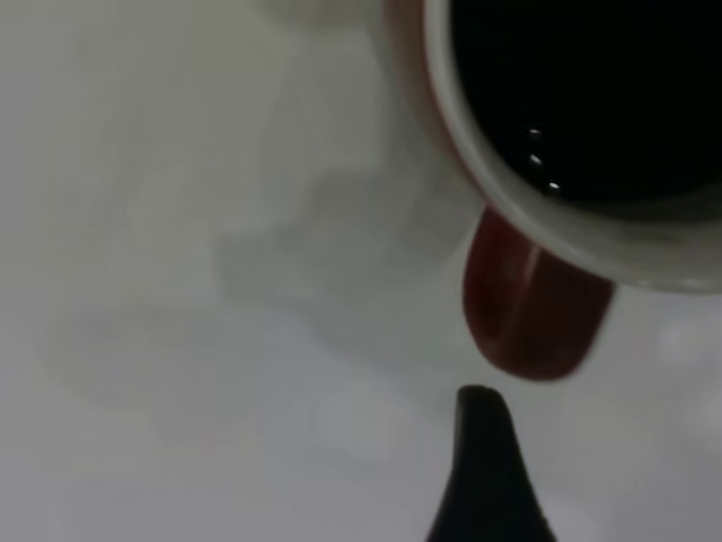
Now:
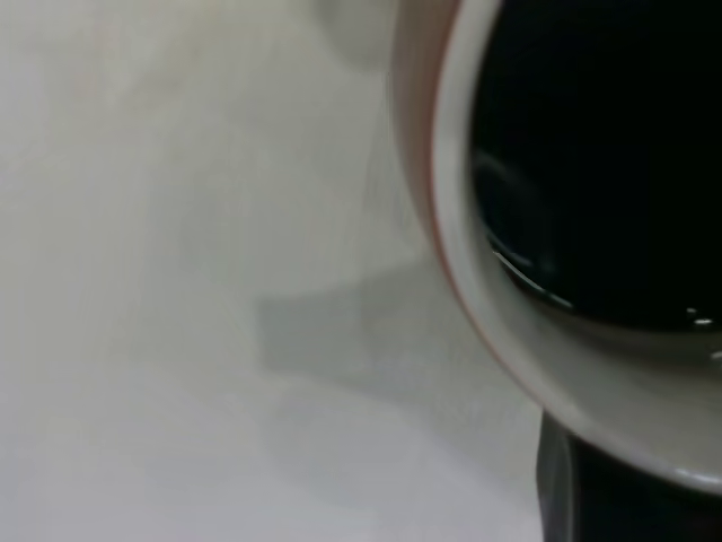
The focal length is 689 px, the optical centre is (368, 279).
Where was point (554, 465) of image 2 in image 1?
on the gripper
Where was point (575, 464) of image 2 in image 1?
on the gripper
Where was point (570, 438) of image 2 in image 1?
on the gripper
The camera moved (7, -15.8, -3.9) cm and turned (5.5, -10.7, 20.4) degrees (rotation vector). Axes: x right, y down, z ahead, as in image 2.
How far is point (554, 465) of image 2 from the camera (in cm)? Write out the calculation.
Match in image 1: it moves with the camera, so can't triangulate
Estimated depth ≈ 12.5 cm
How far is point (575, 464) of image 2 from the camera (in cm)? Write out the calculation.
Match in image 1: it moves with the camera, so can't triangulate
Estimated depth ≈ 10.7 cm
